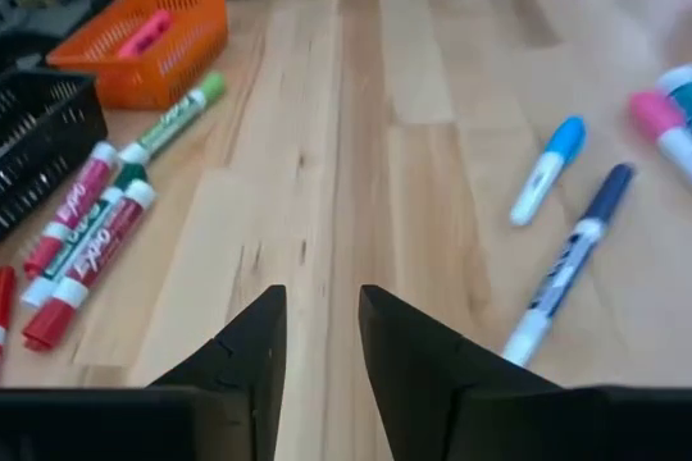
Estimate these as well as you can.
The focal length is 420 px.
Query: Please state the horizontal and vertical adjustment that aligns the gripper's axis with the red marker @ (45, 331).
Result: 14 cm to the left and 7 cm down
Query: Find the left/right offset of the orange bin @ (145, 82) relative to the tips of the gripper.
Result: 13 cm to the left
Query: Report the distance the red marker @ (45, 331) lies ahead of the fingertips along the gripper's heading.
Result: 9 cm
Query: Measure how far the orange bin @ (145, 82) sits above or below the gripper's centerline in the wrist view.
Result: 6 cm up
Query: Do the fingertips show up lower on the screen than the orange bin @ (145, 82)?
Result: yes
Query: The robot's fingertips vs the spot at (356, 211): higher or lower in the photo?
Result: lower
